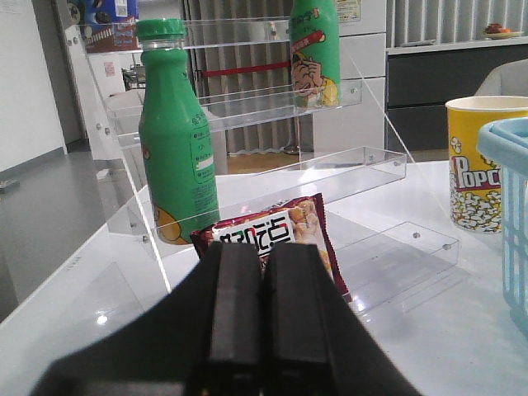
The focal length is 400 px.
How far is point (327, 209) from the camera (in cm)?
71.2
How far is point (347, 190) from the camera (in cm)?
48.2
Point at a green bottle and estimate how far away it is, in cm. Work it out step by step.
Pixel: (175, 134)
Edge pixels: (139, 136), (208, 125)
Apparent span = √((208 - 139)² + (136 - 125)²) = 70 px
Physical span ≈ 6.3 cm
Depth = focal length × physical span / apparent span = 400 × 6.3 / 70 = 36.0 cm
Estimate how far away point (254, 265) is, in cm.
10.5
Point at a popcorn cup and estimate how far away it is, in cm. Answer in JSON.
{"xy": [473, 173], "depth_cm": 55.4}
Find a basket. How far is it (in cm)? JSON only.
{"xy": [503, 139], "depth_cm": 33.4}
